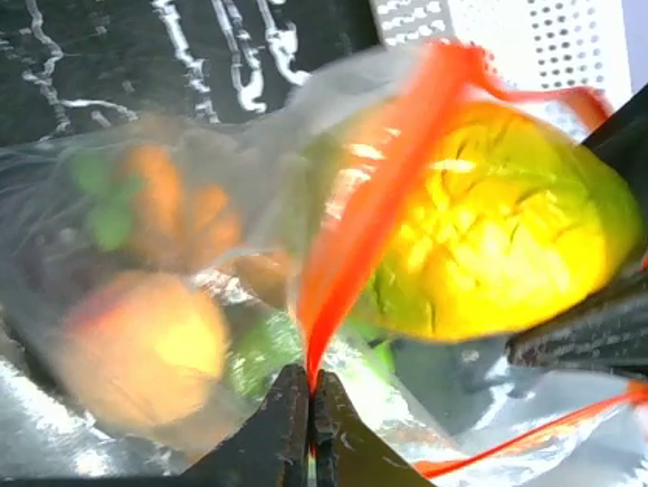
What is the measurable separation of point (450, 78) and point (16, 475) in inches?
10.84

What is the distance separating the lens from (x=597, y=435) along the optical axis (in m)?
0.72

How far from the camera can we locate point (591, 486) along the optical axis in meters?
0.71

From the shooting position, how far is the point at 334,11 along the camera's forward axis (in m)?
0.43

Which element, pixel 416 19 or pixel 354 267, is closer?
pixel 354 267

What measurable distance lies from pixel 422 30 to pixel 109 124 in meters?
0.21

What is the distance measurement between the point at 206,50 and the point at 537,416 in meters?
0.48

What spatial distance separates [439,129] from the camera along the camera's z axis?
139 mm

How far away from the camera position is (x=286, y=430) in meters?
0.10

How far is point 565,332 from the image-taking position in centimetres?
16.6

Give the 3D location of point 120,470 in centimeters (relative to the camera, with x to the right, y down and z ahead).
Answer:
(-11.2, 12.5, 32.1)

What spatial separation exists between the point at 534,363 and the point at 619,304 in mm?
31

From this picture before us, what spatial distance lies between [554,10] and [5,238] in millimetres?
501

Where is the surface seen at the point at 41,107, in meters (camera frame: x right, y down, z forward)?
(-0.139, -0.066, 0.301)

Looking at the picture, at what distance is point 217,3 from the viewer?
0.37m

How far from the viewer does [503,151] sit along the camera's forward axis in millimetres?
145

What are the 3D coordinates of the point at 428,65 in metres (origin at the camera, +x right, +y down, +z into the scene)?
(0.025, -0.042, 0.149)

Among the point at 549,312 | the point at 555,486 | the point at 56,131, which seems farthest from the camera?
the point at 555,486

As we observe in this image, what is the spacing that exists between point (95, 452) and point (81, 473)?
1.3cm

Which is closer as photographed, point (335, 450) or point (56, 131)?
point (335, 450)

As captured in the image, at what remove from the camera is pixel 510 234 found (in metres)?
0.14

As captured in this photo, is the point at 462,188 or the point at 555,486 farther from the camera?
the point at 555,486

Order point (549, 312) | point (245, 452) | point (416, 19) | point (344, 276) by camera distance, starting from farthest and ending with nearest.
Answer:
1. point (416, 19)
2. point (549, 312)
3. point (344, 276)
4. point (245, 452)
